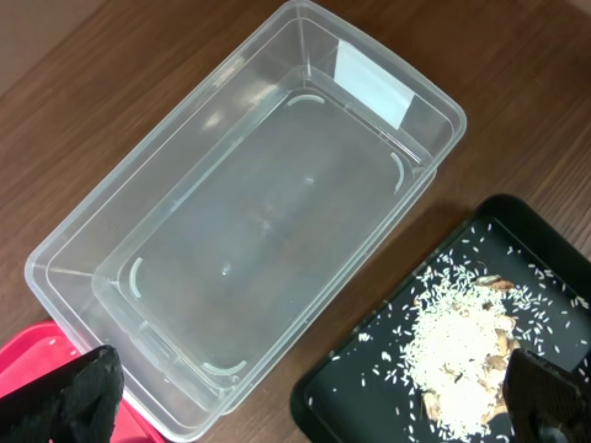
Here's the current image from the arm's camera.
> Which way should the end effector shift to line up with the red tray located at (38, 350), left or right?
left
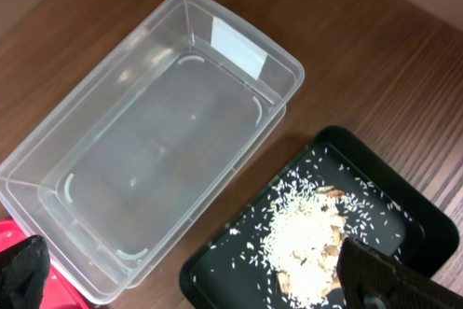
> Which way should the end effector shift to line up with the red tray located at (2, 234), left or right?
left
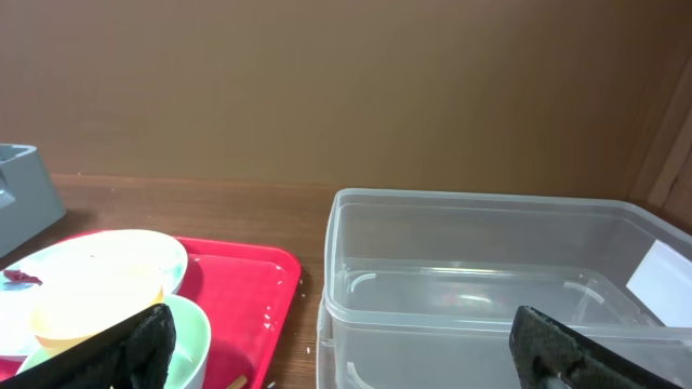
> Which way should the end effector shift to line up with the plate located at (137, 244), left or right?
left
